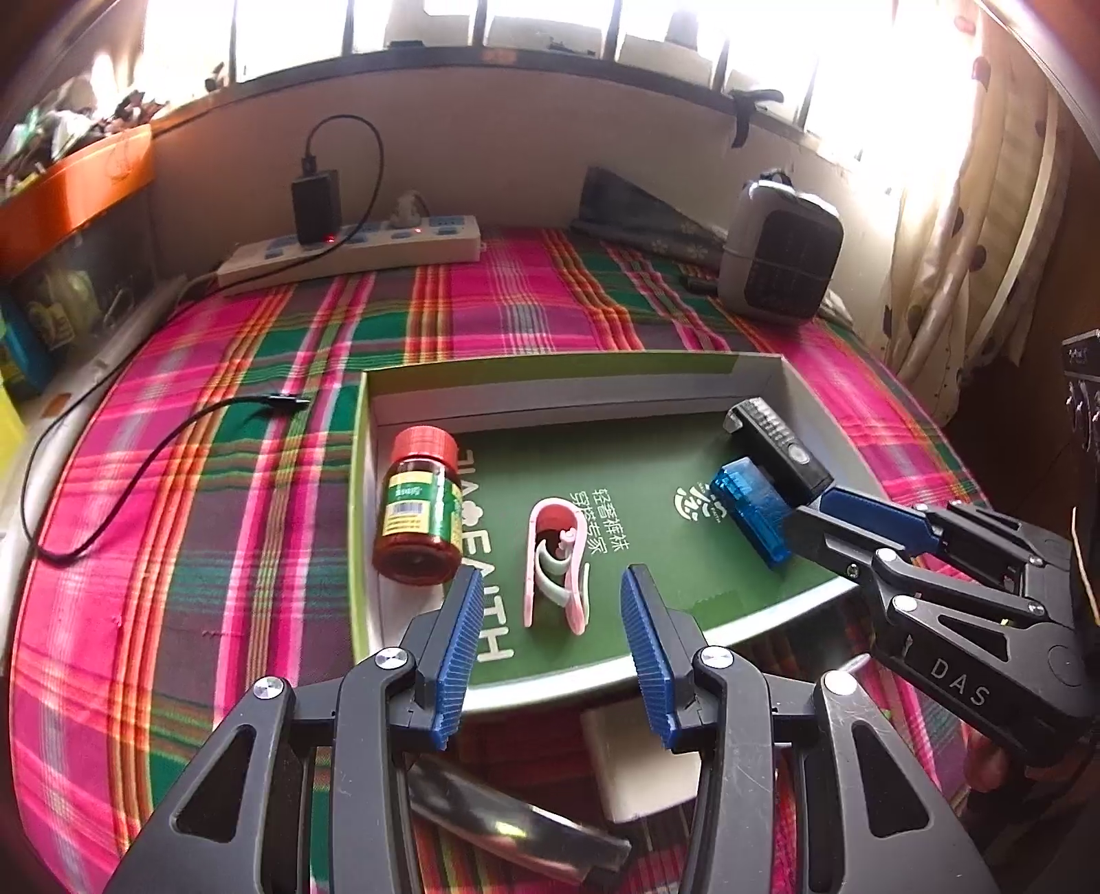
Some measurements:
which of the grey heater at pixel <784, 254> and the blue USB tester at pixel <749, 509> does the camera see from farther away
The grey heater.
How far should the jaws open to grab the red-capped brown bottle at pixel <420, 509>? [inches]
1.1 inches.
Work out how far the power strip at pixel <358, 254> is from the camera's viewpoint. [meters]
0.310 meters.
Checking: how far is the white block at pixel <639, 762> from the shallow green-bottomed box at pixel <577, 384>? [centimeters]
17.0 centimeters.
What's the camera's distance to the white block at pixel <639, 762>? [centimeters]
10.3 centimeters.
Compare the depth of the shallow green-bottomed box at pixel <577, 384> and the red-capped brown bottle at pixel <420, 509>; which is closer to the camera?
The red-capped brown bottle.
